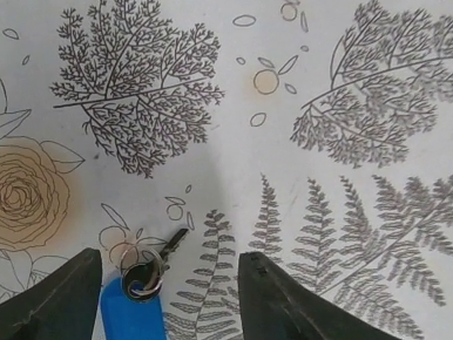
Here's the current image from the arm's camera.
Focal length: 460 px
- distance, fingertips to the blue key tag at (133, 323): 3 cm.
